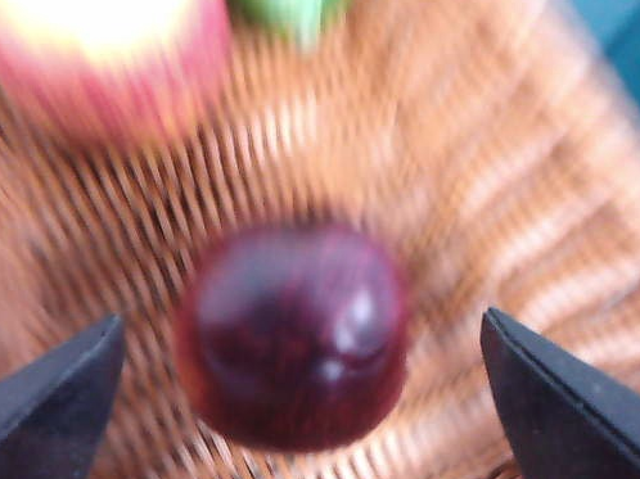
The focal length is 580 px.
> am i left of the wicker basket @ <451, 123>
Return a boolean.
True
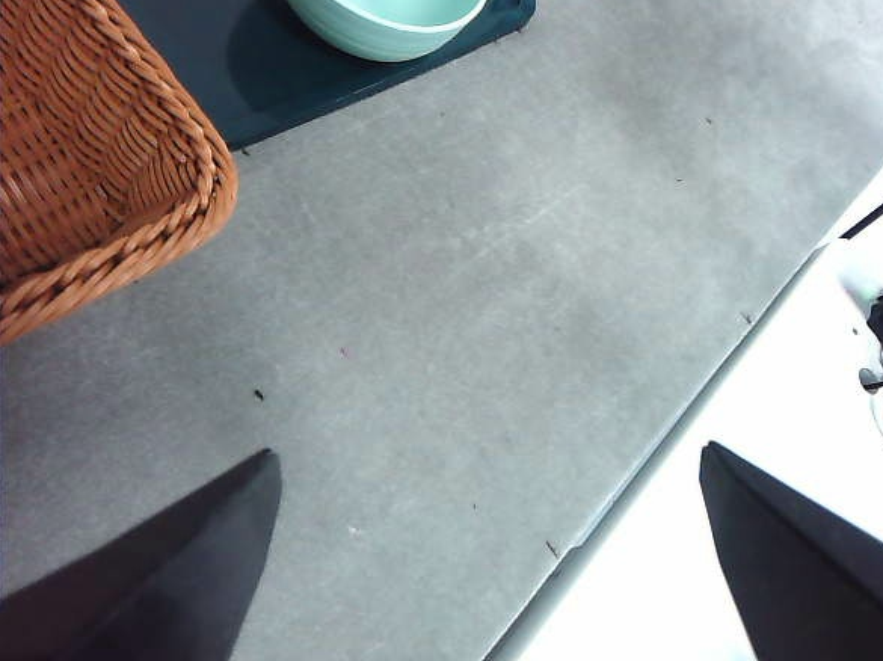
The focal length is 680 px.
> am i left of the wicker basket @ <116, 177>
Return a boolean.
False
